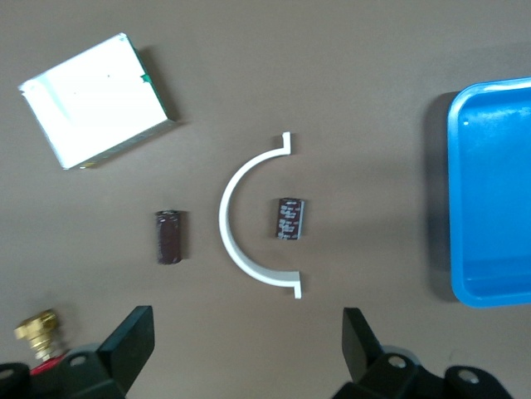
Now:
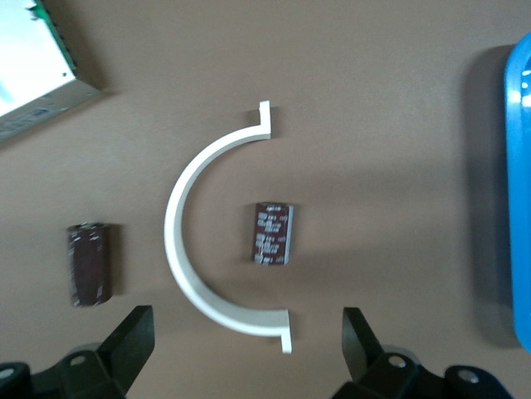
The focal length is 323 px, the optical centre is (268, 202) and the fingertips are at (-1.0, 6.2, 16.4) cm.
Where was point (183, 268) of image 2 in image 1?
[230, 241]
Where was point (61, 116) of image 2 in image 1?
[149, 139]
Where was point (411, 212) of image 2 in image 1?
[385, 206]
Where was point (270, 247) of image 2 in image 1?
[288, 228]
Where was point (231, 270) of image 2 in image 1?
[262, 243]
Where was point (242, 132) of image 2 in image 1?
[271, 152]
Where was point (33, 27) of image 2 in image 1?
[142, 87]
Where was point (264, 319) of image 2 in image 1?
[283, 276]
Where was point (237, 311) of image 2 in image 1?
[265, 271]
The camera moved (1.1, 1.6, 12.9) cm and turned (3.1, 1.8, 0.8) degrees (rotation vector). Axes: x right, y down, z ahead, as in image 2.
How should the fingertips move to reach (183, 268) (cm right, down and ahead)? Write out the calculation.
Match in image 1: (230, 241)
Lens distortion: small
Corrected for the turn = (230, 241) rotated by (-3.1, -1.8, -0.8) degrees = (220, 260)
Disparity in x = 220 - 183 = 37 px
Pixels from centre = 220 - 268 = -48 px
Depth = (focal length × move right - pixels from centre × move ahead) / disparity = (323 × 1.1 - (-48) × 12.9) / 37 = (355.3 - (-619.2)) / 37 = 974.5 / 37 = 26.3 cm
Right of the camera = (x - centre x) × depth / focal length = (183 - 268) × 26.3 / 323 = -6.9 cm
Down from the camera = (y - centre y) × depth / focal length = (268 - 202) × 26.3 / 323 = 5.4 cm
Offset = (right, down, depth) - fingertips = (-6.9, 5.4, 26.3) - (-1.0, 6.2, 16.4) = (-5.9, -0.8, 9.9) cm
Would the fingertips close on that exact spot? no
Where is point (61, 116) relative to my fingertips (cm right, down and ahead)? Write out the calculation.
Match in image 1: (149, 139)
Lens distortion: small
Corrected for the turn = (149, 139) rotated by (-3.1, -1.8, -0.8) degrees = (138, 158)
Disparity in x = 138 - 61 = 77 px
Pixels from centre = 138 - 268 = -130 px
Depth = (focal length × move right - pixels from centre × move ahead) / disparity = (323 × 1.1 - (-130) × 12.9) / 77 = (355.3 - (-1677)) / 77 = 2032.3 / 77 = 26.4 cm
Right of the camera ≈ -17.1 cm
Down from the camera ≈ -7.2 cm
Offset = (right, down, depth) - fingertips = (-17.1, -7.2, 26.4) - (-1.0, 6.2, 16.4) = (-16.1, -13.4, 10.0) cm
Would the fingertips close on that exact spot? no
